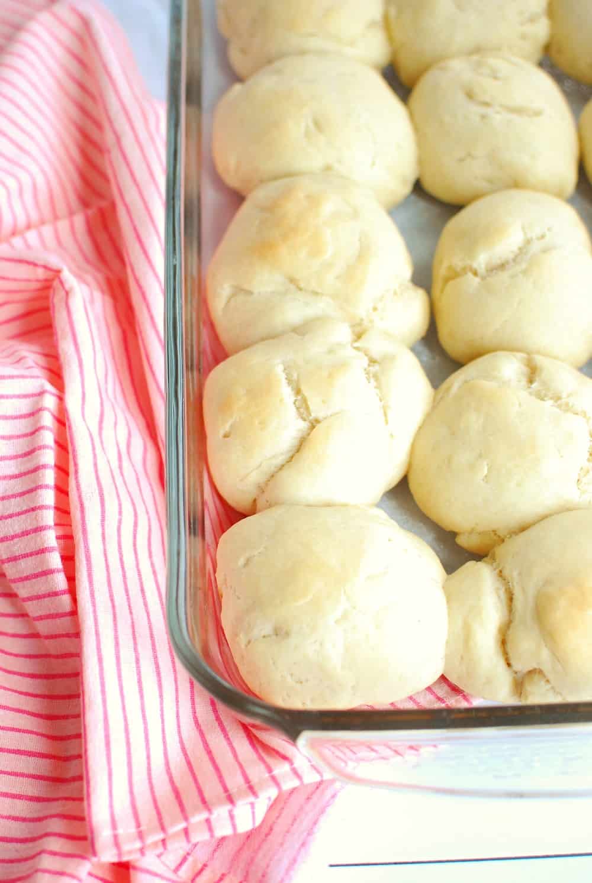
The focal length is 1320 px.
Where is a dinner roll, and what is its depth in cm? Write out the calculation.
Location: (331, 607)
Endpoints: (218, 564), (443, 647)
Size in the image = √((443 - 218)² + (647 - 564)²) = 240 px
True size ≈ 6.6 cm
Distance = focal length × true size / size in the image = 1320 × 6.6 / 240 = 36.3 cm
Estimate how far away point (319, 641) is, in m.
0.358
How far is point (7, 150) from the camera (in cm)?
47.1
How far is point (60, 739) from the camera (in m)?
0.381
